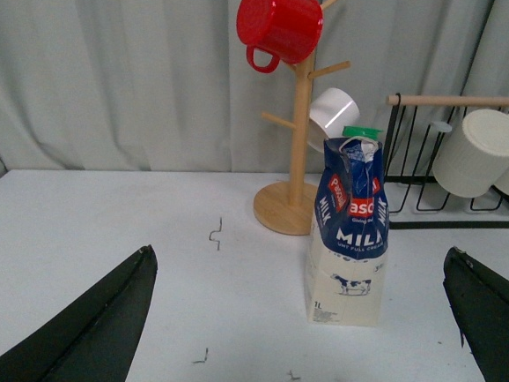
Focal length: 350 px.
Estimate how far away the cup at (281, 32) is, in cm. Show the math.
Actual size ~ 9.1 cm
Opposite edges: (237, 16), (315, 45)
Apparent size = sqrt((315 - 237)**2 + (45 - 16)**2) = 83 px
Distance from the camera = focal length * actual size / apparent size = 350 * 9.1 / 83 = 38.4 cm
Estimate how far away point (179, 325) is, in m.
0.37
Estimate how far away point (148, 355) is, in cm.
34.1
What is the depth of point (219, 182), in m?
0.61
